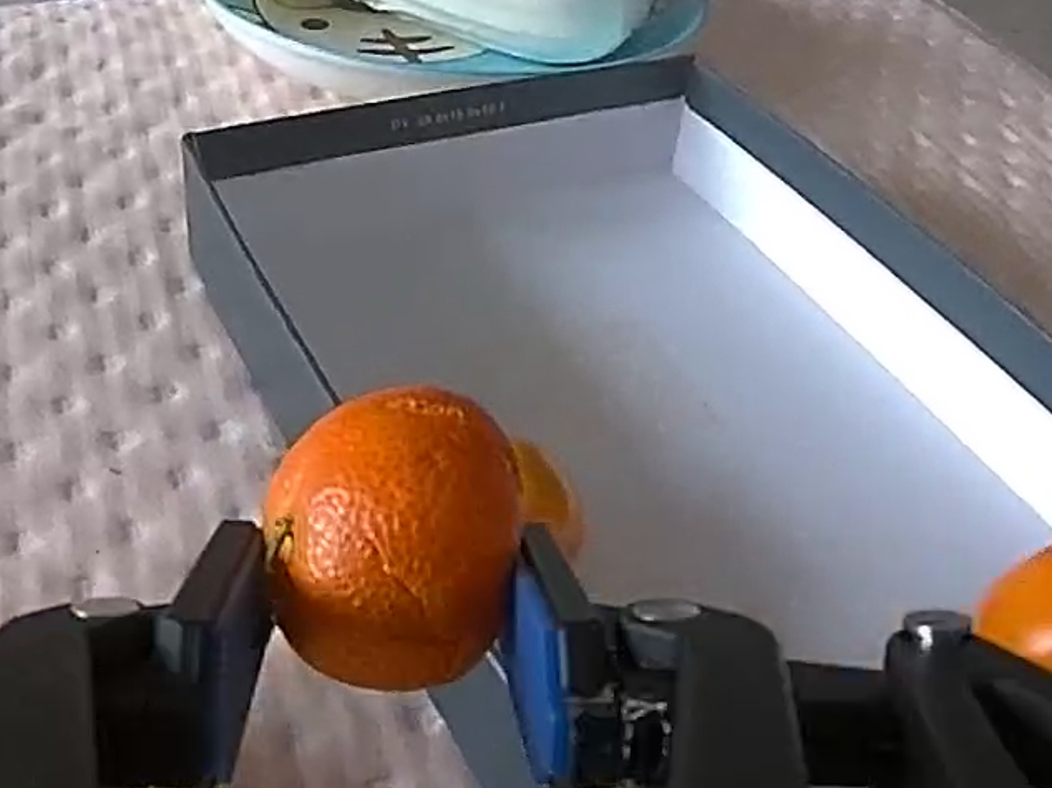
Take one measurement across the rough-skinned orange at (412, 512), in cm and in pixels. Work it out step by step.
Real span ≈ 3.7 cm
Opposite edges: (311, 666), (482, 408)
Span in the image = √((482 − 311)² + (666 − 408)²) = 310 px
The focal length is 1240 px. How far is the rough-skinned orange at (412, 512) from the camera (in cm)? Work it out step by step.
Depth = focal length × real span ÷ span in the image = 1240 × 3.7 ÷ 310 = 14.8 cm
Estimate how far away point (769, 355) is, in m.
0.337
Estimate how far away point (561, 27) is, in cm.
44.4
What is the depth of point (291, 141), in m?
0.349
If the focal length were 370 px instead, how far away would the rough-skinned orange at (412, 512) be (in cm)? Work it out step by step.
Depth = focal length × real span ÷ span in the image = 370 × 3.7 ÷ 310 = 4.4 cm
